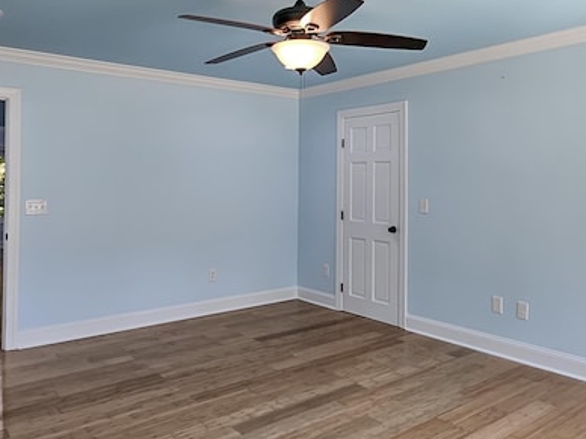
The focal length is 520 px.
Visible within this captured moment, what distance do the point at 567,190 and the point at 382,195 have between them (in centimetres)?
177

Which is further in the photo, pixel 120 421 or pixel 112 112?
pixel 112 112

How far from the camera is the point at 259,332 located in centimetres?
484

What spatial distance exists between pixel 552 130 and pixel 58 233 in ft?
13.5

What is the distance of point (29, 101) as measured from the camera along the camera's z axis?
14.1 ft

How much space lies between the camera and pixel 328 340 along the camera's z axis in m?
4.62

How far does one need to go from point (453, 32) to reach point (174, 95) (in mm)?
2759

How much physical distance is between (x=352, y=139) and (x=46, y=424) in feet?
12.0

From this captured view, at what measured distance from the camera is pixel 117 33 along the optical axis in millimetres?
3644

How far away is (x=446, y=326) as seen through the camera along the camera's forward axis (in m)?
4.56

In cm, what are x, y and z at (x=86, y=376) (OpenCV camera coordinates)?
(-147, 111, 383)

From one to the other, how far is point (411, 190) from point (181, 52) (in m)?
2.39

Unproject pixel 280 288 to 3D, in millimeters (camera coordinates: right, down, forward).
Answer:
(-143, 781, 6015)

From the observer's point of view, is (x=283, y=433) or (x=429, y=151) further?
(x=429, y=151)

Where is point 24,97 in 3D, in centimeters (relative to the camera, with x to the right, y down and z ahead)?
(-224, -103, 429)

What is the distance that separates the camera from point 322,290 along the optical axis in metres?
5.81

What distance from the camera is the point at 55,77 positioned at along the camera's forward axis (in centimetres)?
440

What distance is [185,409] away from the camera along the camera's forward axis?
3.28 metres

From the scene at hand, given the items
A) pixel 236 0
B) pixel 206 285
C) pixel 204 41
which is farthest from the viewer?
pixel 206 285

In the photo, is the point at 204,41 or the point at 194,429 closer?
the point at 194,429

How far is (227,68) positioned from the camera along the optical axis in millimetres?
4746

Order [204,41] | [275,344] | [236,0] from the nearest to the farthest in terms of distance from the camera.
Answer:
[236,0], [204,41], [275,344]

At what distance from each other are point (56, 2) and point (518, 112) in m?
3.33
